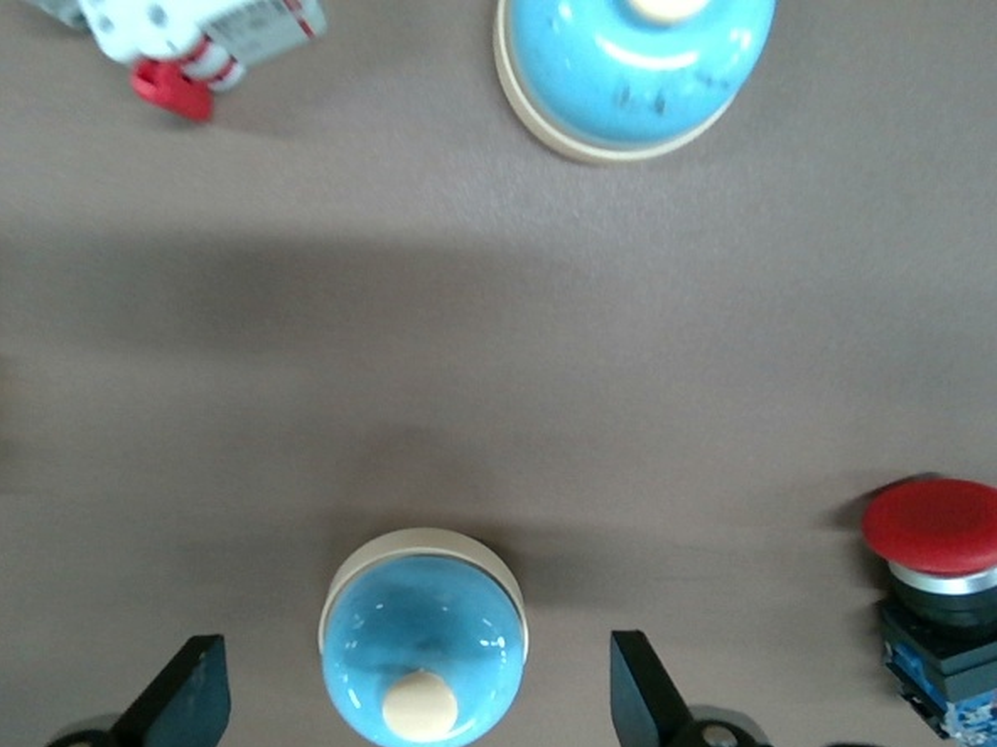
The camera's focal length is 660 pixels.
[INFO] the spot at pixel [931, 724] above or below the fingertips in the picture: Below.
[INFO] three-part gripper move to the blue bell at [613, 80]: 4.3 cm to the right, then 13.2 cm up, then 1.0 cm back.
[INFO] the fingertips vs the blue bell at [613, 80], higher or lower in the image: Lower.
